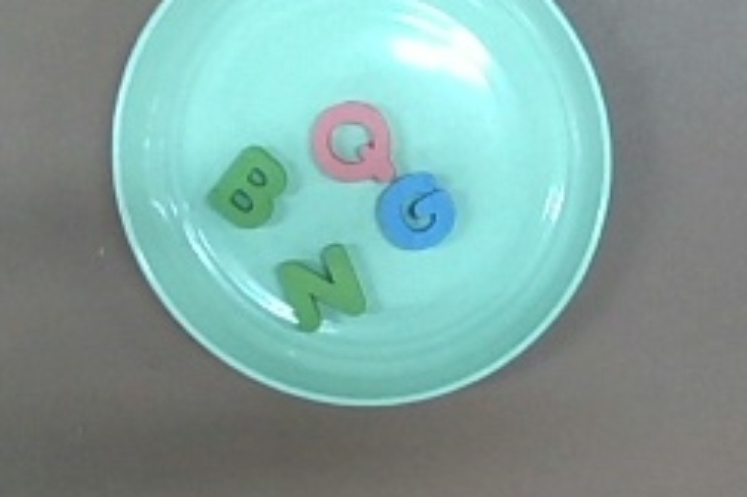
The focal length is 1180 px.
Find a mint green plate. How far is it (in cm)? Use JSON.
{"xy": [355, 272], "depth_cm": 50.1}
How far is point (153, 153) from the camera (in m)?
0.48
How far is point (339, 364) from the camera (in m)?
0.50
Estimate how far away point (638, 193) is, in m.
0.50
